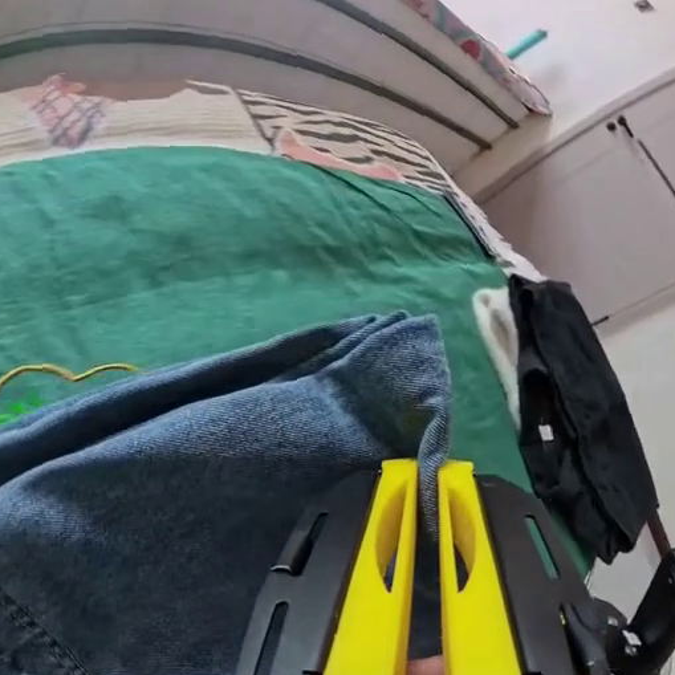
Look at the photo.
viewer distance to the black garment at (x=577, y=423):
0.484 m
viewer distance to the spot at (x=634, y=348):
1.789 m
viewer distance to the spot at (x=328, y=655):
0.053 m
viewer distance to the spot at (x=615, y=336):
1.864 m
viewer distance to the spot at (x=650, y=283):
1.691 m
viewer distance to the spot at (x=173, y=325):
0.298 m
